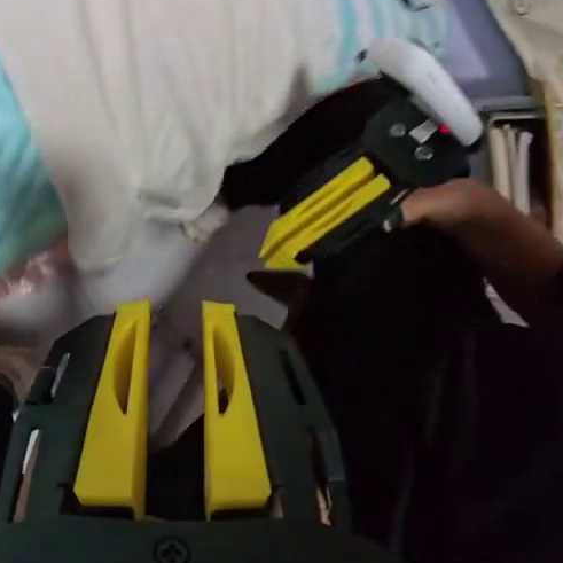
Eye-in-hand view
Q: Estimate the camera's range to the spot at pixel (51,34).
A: 0.096m
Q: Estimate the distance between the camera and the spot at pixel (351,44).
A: 0.375m
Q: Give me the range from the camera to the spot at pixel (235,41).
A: 0.203m
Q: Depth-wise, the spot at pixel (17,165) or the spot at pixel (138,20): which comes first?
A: The spot at pixel (17,165)
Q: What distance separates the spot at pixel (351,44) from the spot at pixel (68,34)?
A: 0.390m
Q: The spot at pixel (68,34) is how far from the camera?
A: 0.103m
